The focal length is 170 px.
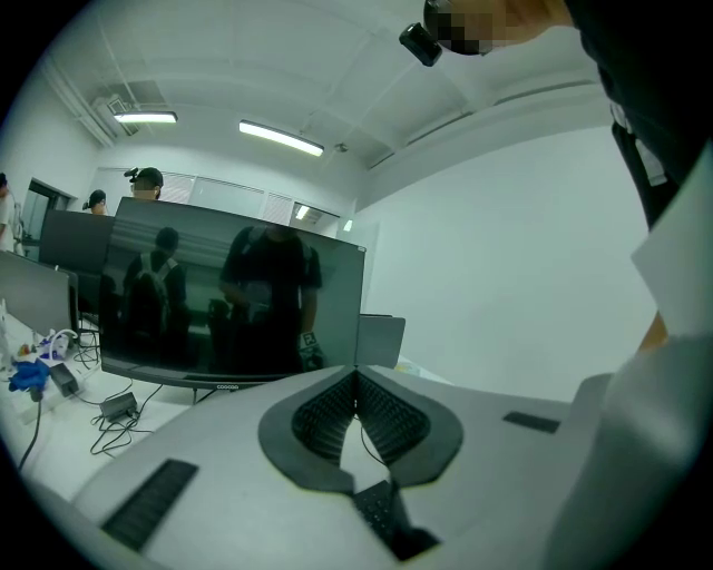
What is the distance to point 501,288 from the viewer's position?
98.7 cm

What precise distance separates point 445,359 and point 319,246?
1402 mm

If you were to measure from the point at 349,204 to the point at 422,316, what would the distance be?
2.398m

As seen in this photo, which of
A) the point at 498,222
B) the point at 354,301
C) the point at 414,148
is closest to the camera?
the point at 354,301

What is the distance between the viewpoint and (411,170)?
6.617ft

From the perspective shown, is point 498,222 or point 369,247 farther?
point 369,247

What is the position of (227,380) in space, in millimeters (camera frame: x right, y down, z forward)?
(-263, 196, 267)

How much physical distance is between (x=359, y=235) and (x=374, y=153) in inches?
64.19

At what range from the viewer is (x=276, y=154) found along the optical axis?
2.163m

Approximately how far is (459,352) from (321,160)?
132.82 inches

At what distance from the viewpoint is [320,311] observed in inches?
15.32

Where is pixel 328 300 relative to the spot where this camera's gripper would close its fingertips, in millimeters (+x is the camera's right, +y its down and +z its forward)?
(-77, -16, 290)

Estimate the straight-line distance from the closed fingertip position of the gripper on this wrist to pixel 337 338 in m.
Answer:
0.319

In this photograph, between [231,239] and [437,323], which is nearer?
[231,239]

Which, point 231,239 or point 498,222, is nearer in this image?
point 231,239

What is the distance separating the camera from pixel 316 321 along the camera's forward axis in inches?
15.09

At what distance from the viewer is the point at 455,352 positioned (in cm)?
119.9

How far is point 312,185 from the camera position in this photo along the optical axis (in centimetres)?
254.5

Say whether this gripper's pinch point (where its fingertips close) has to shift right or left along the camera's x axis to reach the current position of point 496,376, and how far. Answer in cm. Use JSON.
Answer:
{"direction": "right", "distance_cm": 97.7}

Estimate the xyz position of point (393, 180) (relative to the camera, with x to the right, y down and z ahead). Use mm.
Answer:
(572, -1599, 2316)

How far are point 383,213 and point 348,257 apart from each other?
6.937 ft

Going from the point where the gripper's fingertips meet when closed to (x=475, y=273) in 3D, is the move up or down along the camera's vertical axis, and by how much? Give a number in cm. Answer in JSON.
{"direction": "up", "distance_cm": 14.3}

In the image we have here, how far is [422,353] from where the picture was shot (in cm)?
144.6

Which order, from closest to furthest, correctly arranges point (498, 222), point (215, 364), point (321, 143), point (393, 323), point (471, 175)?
point (215, 364) → point (393, 323) → point (498, 222) → point (471, 175) → point (321, 143)

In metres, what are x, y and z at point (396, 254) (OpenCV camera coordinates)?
(0.470, -0.361, 1.959)

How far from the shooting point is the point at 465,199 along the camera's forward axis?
50.96 inches

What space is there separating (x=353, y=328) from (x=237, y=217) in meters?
0.379
